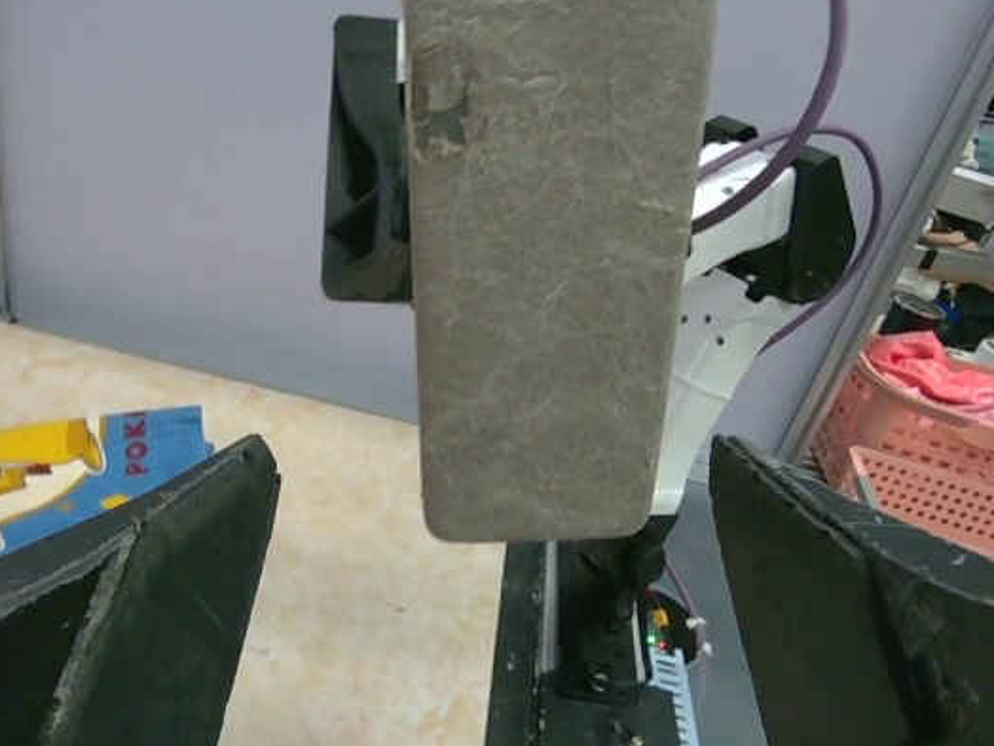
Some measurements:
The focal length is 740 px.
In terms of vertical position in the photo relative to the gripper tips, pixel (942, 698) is further down.
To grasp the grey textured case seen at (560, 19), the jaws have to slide right.
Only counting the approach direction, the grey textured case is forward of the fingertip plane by 0.06 m.
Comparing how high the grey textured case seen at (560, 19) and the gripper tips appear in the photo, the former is higher.
